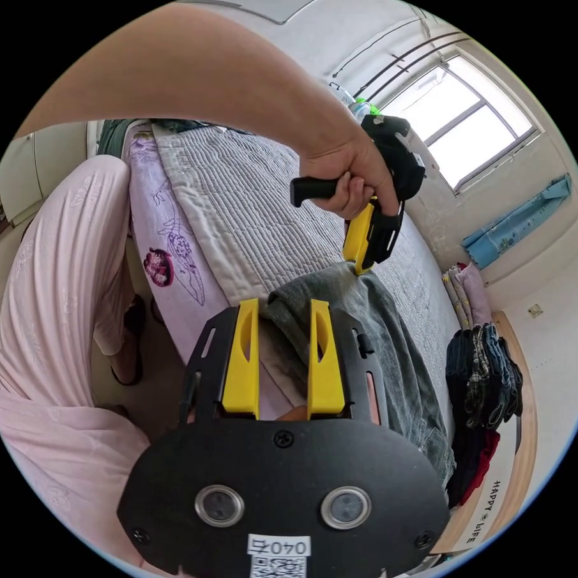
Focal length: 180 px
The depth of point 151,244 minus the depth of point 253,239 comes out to -6 cm.
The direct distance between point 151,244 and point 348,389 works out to 24 cm.
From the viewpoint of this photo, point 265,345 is 19 cm away.
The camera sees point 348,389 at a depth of 6 cm.
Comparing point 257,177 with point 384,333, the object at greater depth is point 257,177.
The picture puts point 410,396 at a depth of 25 cm.
